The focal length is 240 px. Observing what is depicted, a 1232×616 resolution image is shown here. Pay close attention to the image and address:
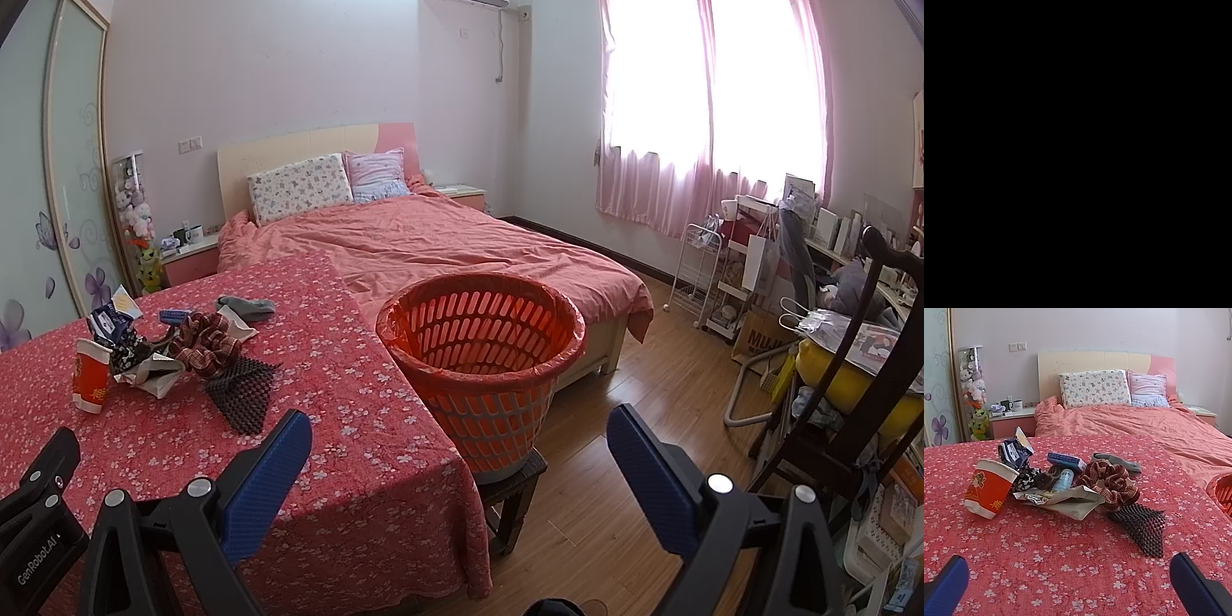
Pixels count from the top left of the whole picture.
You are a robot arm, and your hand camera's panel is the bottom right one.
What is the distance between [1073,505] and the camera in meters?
0.319

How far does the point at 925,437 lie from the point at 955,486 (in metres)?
1.482

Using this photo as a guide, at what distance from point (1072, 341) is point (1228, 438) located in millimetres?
1698

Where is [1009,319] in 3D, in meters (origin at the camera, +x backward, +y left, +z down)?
(-2.069, 0.654, -1.451)

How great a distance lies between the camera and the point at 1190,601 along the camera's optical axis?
0.082 metres

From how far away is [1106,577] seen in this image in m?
0.252

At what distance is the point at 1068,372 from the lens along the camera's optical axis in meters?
2.284

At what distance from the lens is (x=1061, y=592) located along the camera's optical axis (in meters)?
0.233

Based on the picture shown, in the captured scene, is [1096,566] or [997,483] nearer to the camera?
[1096,566]

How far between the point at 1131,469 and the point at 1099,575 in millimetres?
248

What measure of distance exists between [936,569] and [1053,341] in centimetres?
240.4

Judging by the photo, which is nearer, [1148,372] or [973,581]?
[973,581]

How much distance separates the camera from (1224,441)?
149.1cm

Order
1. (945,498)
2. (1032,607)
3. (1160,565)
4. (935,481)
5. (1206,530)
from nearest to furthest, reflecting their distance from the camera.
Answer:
(1032,607)
(1160,565)
(1206,530)
(945,498)
(935,481)

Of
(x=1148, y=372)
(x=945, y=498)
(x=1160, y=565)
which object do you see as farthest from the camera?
(x=1148, y=372)

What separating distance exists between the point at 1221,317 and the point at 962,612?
346.1cm

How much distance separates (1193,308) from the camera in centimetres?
221.0

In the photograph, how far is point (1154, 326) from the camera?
227.9cm

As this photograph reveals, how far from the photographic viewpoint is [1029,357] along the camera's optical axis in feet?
7.424

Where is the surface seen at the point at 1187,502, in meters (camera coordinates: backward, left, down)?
(-0.388, -0.191, 0.066)

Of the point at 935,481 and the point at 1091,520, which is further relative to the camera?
the point at 935,481

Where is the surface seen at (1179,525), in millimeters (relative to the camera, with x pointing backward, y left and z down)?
(-335, -154, 91)

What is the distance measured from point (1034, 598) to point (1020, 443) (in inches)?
10.12
